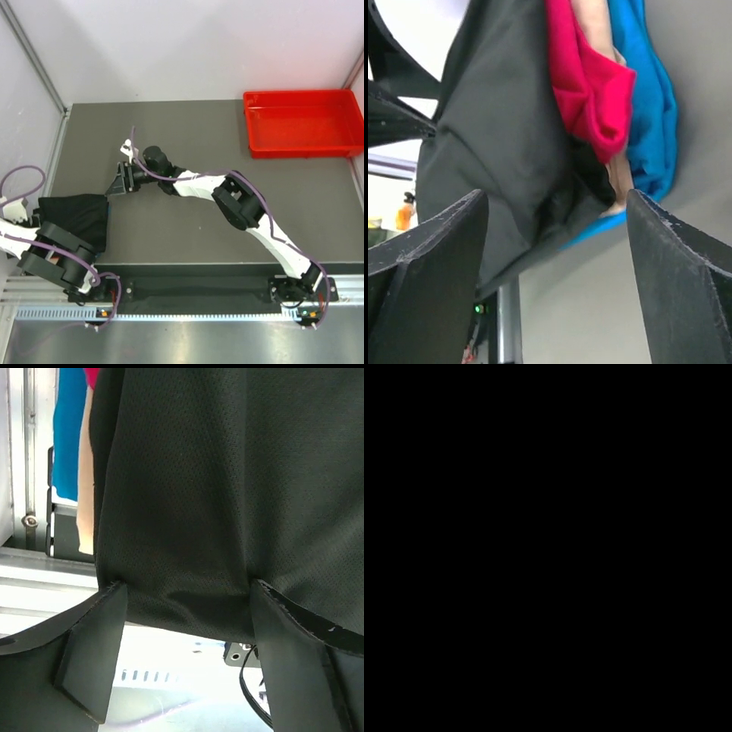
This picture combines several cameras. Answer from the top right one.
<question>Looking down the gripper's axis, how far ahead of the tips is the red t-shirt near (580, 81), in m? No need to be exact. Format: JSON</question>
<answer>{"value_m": 0.08}</answer>
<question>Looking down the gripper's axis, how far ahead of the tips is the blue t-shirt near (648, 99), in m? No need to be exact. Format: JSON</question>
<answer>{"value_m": 0.08}</answer>
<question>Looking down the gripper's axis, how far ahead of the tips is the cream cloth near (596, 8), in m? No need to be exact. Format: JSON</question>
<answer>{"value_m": 0.15}</answer>
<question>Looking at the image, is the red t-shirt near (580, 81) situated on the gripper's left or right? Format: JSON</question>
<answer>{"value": "right"}</answer>
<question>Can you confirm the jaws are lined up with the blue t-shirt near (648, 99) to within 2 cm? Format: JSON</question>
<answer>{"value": false}</answer>
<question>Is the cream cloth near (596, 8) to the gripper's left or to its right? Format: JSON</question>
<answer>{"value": "right"}</answer>
